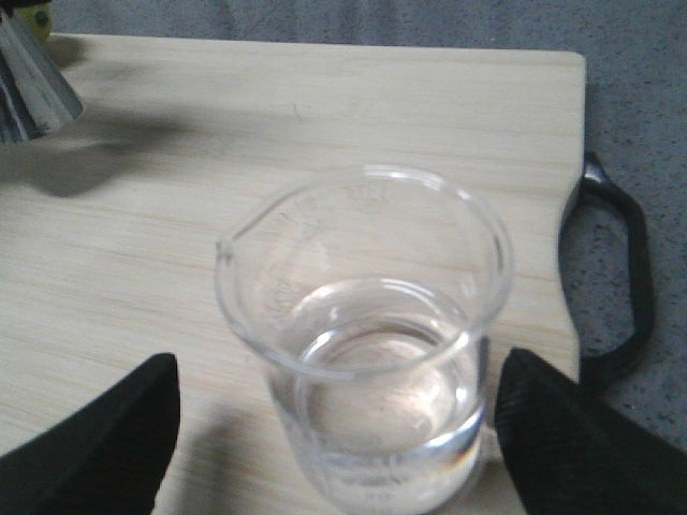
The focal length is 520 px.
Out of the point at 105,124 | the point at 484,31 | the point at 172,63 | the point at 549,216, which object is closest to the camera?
the point at 549,216

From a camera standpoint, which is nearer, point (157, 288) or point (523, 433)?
point (523, 433)

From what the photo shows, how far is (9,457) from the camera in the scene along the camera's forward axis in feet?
0.24

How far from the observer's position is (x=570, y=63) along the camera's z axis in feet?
0.84

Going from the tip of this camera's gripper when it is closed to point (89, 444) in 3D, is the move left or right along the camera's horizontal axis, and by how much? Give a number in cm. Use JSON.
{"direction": "left", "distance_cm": 3.8}

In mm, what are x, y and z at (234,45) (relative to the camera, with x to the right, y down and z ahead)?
(-68, -120, 318)

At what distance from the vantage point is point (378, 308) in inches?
5.01

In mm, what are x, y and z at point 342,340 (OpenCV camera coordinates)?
(-1, 22, 125)

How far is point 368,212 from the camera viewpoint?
0.361ft

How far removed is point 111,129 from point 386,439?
21.9 centimetres

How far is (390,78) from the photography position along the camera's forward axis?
0.868 ft

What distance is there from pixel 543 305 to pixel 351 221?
71 mm

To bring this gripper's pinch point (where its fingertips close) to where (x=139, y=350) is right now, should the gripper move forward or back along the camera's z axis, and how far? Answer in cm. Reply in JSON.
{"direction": "forward", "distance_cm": 3.6}

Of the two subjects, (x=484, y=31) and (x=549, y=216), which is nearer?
(x=549, y=216)

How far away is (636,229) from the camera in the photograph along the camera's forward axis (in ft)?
0.59

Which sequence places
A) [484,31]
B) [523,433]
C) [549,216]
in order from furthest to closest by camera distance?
1. [484,31]
2. [549,216]
3. [523,433]

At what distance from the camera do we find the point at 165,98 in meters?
0.28

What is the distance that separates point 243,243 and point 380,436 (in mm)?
45

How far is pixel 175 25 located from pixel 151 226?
27.3cm

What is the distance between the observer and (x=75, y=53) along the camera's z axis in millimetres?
333

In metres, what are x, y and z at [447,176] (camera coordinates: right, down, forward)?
(0.038, -0.027, 0.200)

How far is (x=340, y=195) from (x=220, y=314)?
73 millimetres

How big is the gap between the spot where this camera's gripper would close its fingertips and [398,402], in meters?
0.02

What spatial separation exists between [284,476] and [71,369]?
0.07 metres

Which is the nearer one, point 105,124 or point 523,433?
point 523,433

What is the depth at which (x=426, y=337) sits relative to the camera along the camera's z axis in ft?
0.41

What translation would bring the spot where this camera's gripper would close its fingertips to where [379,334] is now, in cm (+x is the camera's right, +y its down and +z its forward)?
(0.7, -1.0, 1.0)
